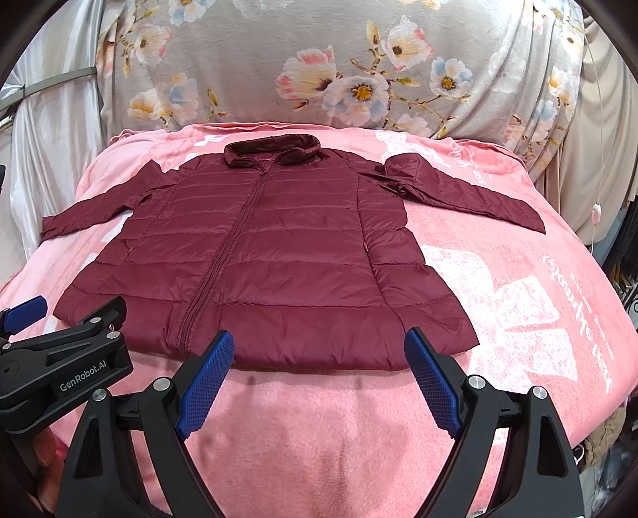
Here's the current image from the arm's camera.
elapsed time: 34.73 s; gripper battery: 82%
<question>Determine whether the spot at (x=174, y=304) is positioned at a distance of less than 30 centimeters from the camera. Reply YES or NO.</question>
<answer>YES</answer>
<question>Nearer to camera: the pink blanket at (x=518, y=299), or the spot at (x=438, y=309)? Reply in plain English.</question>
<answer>It's the spot at (x=438, y=309).</answer>
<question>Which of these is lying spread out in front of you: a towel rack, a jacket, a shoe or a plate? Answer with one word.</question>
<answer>Jacket</answer>
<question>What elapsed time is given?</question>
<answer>34.73 s</answer>
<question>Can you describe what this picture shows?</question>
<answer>A maroon puffer jacket lies spread out on a pink covering in front of floral fabric, with black gripper jaws with blue pads reaching in from the bottom and left.</answer>
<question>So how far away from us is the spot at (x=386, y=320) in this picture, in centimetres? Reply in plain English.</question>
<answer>Close to 20.5 centimeters.</answer>
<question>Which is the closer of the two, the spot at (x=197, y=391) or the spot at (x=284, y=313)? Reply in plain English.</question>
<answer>Looks like the spot at (x=197, y=391).</answer>
